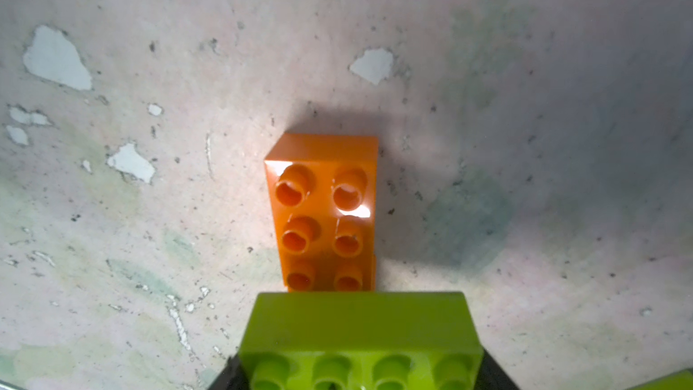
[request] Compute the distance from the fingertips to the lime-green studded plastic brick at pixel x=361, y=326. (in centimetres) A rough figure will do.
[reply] 3 cm.
